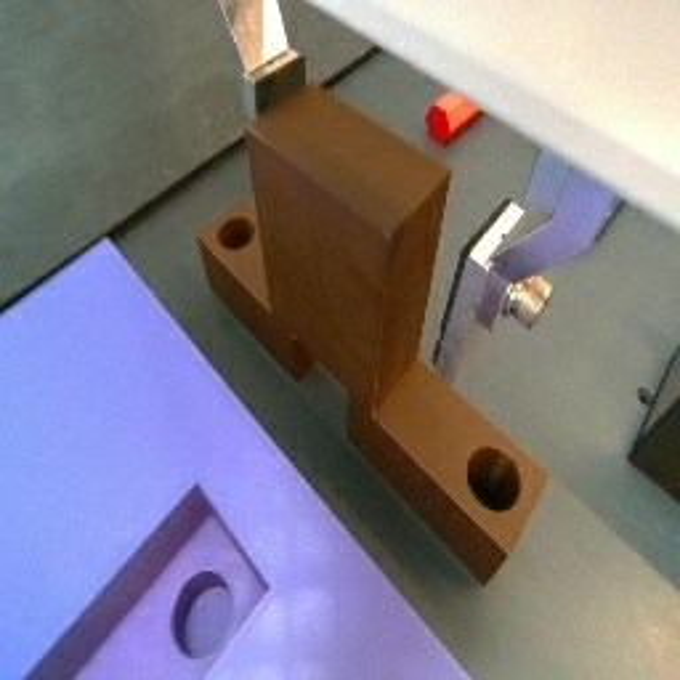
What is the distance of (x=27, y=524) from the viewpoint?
0.400 ft

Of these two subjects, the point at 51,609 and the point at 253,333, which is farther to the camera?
the point at 253,333

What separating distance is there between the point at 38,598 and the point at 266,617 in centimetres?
6.3

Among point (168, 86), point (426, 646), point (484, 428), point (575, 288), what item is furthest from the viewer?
point (168, 86)

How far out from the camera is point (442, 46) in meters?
0.071

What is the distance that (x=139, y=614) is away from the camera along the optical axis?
5.06 inches

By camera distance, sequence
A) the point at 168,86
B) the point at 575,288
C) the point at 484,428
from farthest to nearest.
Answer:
the point at 168,86, the point at 575,288, the point at 484,428

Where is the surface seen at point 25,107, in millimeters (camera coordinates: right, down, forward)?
(-170, -98, 228)

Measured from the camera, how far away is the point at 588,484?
18.1cm

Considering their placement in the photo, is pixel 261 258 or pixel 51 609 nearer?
pixel 51 609

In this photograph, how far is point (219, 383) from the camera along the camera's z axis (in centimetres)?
14.3

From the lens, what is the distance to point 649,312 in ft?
0.735

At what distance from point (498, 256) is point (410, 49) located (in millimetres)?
50

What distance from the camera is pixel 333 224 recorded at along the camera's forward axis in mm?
124

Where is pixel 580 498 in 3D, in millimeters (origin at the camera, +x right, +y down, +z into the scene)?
(107, 50, 178)

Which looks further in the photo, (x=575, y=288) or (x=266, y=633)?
(x=575, y=288)

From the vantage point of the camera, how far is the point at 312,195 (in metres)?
0.127

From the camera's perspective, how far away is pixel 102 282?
16.7 centimetres

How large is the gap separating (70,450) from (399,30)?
132 millimetres

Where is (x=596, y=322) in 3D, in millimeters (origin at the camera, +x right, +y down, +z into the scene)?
(142, -8, 222)

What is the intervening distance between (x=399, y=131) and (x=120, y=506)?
10.47 inches

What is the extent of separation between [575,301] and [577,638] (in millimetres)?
133

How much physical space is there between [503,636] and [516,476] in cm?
4.5
